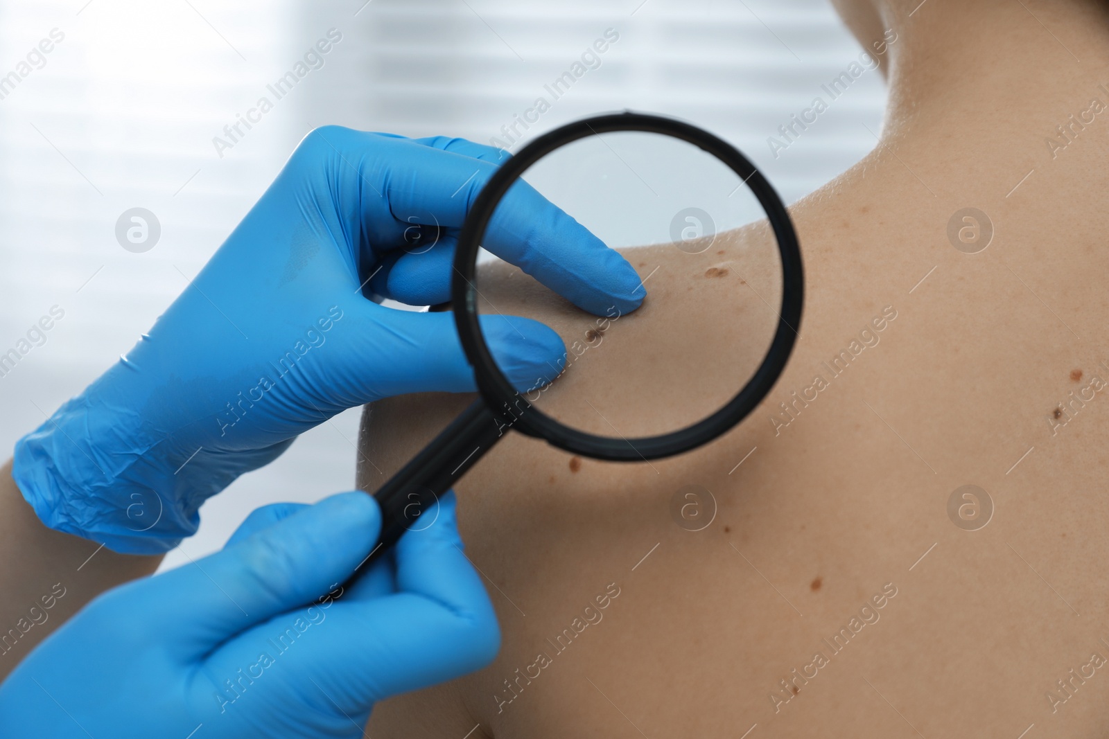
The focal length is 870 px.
Query: delta depth the blue latex glove seen at [306, 330] vs the spot at [933, 231]?
Result: Roughly 1.5 inches.
Query: For this image, is the black magnifier handle seen at [435, 473] less than 5 inches away from the camera? Return a boolean.
Result: False
Query: In terms of distance to the camera, which is greater: the glove cuff seen at [99, 485] or the spot at [1065, 452]?
Result: The glove cuff seen at [99, 485].
Query: What's the distance to the spot at [37, 511] from the camera position?
Result: Roughly 11.7 inches.
Query: Estimate depth: the spot at [131, 445].
Result: Roughly 11.2 inches.
Query: Calculate the distance from the spot at [933, 231] to the black magnifier handle seen at [435, 473].
Result: Roughly 5.4 inches.
